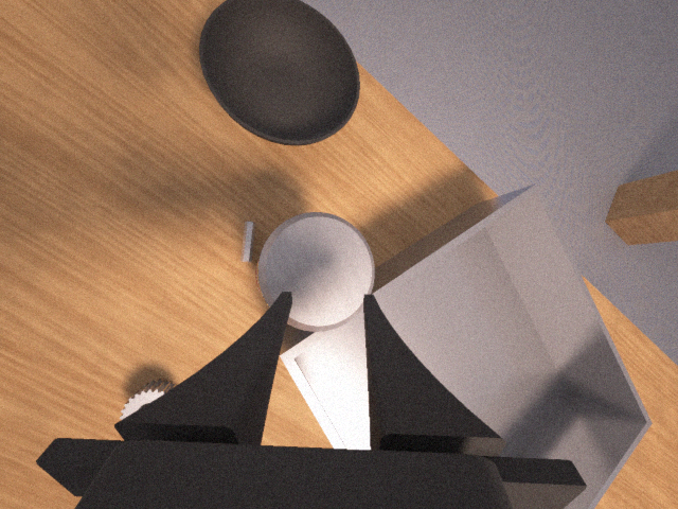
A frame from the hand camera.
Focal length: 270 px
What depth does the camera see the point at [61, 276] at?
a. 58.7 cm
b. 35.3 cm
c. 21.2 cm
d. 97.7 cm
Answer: c. 21.2 cm
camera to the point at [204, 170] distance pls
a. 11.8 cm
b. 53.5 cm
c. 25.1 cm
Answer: c. 25.1 cm
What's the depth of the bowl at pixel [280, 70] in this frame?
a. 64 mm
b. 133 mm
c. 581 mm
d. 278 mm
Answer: d. 278 mm
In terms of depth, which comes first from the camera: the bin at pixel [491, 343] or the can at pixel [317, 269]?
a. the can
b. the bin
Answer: a. the can
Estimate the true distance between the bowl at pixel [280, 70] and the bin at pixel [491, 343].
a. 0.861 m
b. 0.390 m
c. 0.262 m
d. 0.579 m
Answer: b. 0.390 m
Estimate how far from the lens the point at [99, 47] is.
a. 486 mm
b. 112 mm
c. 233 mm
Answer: c. 233 mm
